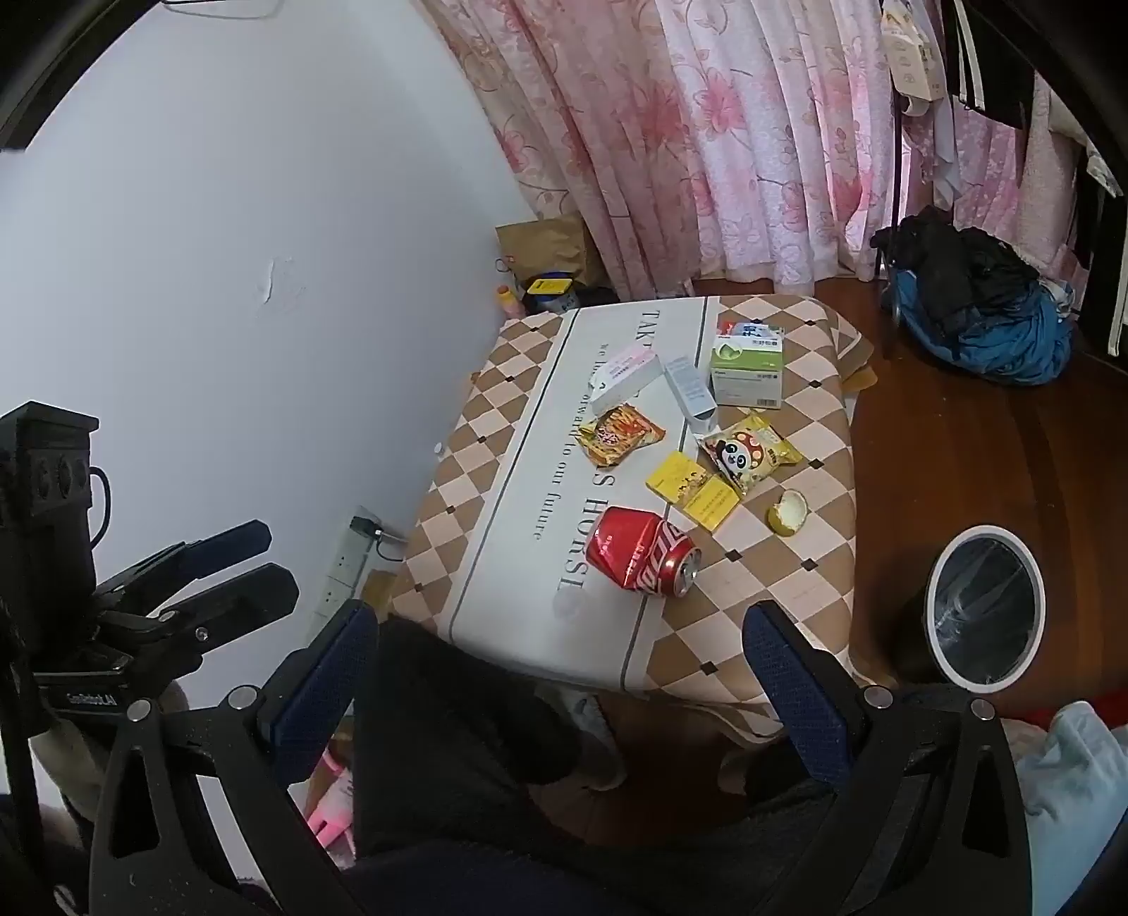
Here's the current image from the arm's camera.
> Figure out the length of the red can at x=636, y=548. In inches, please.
It comes to about 4.3 in.
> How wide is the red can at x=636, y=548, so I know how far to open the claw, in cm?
Just about 7.6 cm.
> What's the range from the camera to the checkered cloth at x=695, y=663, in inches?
Approximately 14.6 in.
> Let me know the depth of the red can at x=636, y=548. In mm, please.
It's about 410 mm away.
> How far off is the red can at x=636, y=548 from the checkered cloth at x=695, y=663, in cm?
approx 12.7 cm
